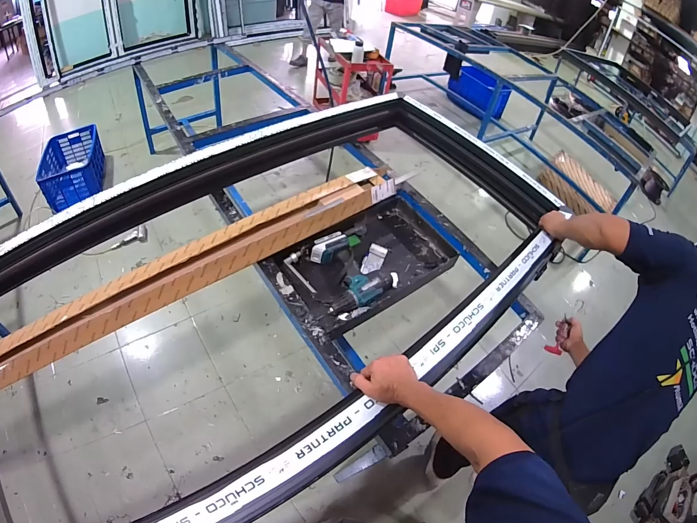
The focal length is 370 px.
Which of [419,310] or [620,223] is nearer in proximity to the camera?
[620,223]

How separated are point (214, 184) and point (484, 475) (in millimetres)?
1027

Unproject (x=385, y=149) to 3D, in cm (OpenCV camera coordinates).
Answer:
(34.1, -99.5, 313.9)

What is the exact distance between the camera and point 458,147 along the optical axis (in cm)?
138.1

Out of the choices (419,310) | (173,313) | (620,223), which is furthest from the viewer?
(419,310)

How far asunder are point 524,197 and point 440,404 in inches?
38.45

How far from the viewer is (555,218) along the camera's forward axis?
943 mm

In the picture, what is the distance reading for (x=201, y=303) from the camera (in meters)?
1.750

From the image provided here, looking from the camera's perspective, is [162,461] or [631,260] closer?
[631,260]

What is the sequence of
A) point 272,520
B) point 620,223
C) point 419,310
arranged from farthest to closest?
1. point 419,310
2. point 272,520
3. point 620,223

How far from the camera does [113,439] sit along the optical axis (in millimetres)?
1206

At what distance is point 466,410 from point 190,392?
1.346 m

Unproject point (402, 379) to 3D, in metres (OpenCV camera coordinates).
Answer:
(0.099, 0.208, 0.616)

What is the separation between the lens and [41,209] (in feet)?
6.246

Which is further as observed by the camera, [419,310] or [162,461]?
[419,310]

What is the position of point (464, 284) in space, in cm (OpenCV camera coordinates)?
(64.0, 12.5, 193.3)

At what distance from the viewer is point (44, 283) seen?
1.592 m

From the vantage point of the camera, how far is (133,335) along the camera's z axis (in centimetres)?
154.4

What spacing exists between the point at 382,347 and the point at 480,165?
36.49 inches

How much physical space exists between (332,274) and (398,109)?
842 mm

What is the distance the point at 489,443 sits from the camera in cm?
36.2

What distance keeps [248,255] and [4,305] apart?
1845 millimetres

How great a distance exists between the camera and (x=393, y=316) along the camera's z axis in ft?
6.121
